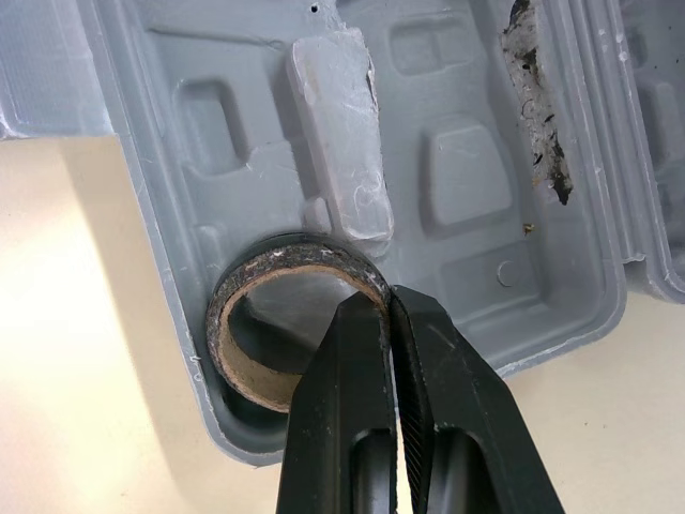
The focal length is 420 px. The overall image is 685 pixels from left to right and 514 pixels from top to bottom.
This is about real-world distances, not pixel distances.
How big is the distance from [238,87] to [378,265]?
5.7 centimetres

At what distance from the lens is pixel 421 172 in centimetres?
11.4

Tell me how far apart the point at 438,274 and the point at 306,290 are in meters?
0.04

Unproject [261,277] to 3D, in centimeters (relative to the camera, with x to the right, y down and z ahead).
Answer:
(-1.8, 0.4, 8.9)

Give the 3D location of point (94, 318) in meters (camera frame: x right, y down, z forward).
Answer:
(-0.063, 0.015, 0.104)

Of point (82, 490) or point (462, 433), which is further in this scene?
point (82, 490)

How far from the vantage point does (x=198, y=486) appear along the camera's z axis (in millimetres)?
113

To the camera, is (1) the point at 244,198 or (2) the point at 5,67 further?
(1) the point at 244,198

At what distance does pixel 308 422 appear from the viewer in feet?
0.20

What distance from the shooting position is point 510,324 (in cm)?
11.7

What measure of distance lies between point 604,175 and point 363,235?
6.8 centimetres

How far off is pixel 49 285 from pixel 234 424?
5.8 centimetres

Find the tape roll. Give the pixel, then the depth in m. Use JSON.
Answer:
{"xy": [243, 354], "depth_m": 0.100}

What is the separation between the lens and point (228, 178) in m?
0.10

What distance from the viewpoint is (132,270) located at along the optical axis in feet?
0.34

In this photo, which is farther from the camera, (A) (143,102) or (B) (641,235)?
(B) (641,235)

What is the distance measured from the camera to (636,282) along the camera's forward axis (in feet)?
0.40

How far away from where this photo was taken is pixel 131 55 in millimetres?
91
